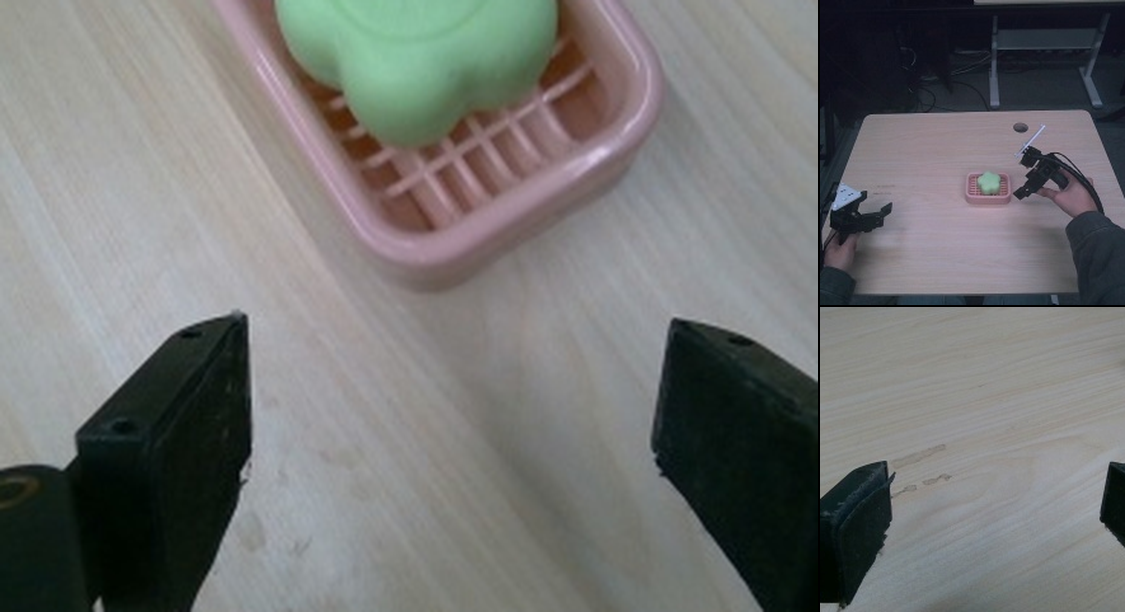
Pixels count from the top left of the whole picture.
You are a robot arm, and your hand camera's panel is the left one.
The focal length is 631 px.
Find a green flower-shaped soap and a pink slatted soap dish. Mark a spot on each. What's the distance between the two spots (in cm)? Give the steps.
Green flower-shaped soap: pixel (418, 33), depth ≈ 13.3 cm
Pink slatted soap dish: pixel (590, 151), depth ≈ 14.7 cm
Gap in the image plane ≈ 4.7 cm
Depth gap = 14.7 - 13.3 = 1.4 cm
Total distance = √(gap in the image plane² + depth gap²) = √(4.7² + 1.4²) = 4.9 cm
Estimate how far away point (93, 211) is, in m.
0.194
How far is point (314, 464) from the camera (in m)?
0.180
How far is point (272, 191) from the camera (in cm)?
18.9
